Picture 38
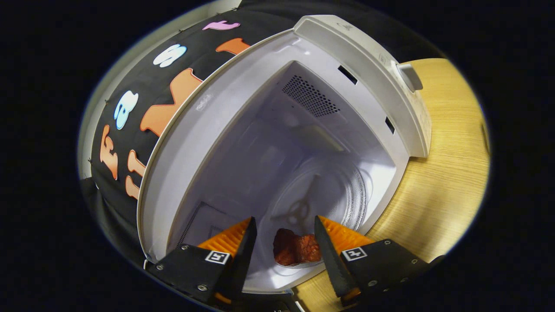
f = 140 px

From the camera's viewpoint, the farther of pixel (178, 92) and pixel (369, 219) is pixel (178, 92).
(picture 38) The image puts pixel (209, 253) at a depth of 2.5 in.
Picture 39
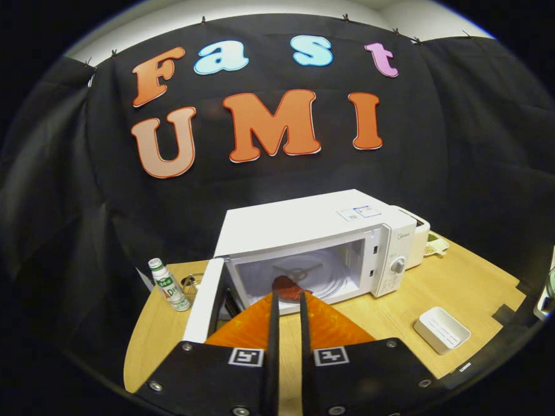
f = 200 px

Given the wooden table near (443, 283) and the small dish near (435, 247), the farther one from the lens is the small dish.
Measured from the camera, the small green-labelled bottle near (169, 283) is 17.1 in away.
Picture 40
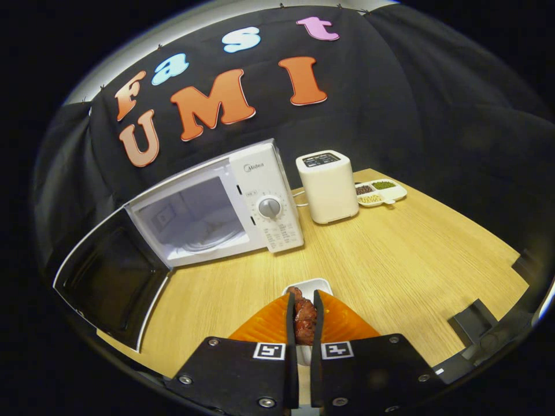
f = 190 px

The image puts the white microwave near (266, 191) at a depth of 13.0 in.
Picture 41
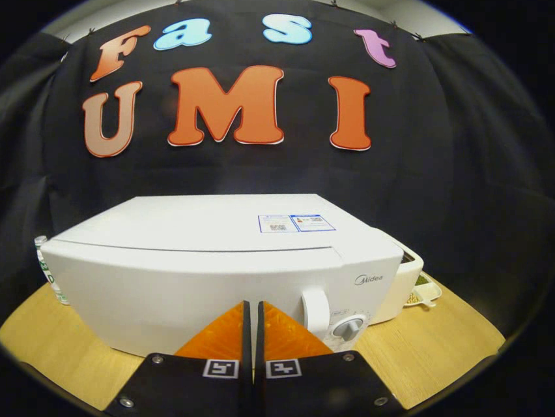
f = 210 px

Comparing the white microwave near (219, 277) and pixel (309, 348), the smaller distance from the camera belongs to pixel (309, 348).
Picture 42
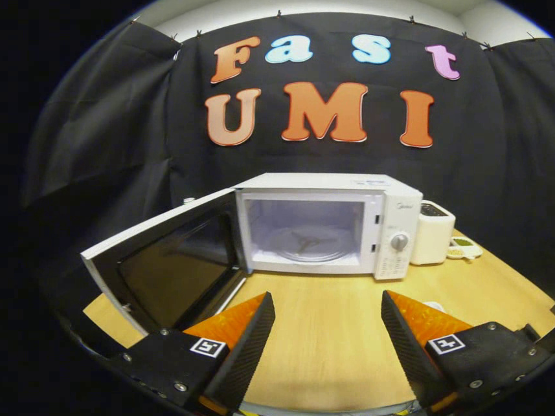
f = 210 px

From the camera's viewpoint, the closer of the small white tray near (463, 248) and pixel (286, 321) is pixel (286, 321).
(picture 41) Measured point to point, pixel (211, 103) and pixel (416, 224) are 33.8 in apart.
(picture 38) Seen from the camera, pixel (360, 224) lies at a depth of 6.0 in.
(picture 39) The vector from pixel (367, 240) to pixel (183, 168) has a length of 26.9 in.
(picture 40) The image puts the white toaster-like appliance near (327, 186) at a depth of 15.7 in.
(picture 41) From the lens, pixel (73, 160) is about 20.3 in away.
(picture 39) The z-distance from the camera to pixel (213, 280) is 10.4 in.
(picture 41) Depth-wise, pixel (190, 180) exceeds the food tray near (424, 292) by 8.1 in.
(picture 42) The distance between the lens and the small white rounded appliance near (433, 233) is 16.6 in.
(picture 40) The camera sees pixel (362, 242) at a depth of 14.4 in.
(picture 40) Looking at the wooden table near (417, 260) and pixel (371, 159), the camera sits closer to the wooden table near (417, 260).
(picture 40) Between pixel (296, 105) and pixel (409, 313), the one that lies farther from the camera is pixel (296, 105).
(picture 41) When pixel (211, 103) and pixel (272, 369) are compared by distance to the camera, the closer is pixel (272, 369).
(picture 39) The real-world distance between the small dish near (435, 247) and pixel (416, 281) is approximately 8.1 in.
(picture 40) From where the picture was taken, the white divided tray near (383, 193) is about 19.3 in away.
